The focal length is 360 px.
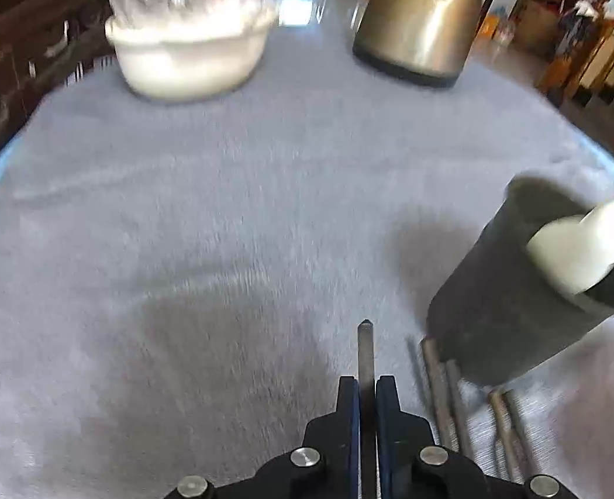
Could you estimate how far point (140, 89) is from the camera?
0.324 meters

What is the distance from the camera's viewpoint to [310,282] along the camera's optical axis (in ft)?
0.700

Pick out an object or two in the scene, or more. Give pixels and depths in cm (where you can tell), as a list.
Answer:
- white bowl [192,51]: 28.2 cm
- thin dark chopstick [365,350]
- grey utensil holder [525,303]: 12.8 cm
- metal kettle [420,10]: 35.2 cm
- round table [128,244]: 21.5 cm

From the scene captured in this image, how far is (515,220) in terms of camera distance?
0.125 metres

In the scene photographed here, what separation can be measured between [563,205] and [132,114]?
0.358m

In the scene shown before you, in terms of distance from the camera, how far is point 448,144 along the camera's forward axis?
13.31 inches

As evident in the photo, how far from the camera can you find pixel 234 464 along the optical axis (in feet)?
0.475

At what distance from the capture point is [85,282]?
194 millimetres

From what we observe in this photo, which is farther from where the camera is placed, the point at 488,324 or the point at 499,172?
the point at 499,172

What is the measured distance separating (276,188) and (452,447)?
20.4 cm

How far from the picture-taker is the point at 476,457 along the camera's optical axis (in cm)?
15.3

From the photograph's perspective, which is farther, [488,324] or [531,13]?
[531,13]

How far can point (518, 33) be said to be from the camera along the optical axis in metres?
3.353

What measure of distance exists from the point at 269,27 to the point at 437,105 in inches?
8.62

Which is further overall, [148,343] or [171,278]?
[171,278]

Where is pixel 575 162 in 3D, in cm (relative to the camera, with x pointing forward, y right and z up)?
(38.6, 36.1, 13.4)

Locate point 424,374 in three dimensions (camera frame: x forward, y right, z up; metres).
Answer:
(0.183, 0.064, -0.069)

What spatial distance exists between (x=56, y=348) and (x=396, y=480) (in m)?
0.195
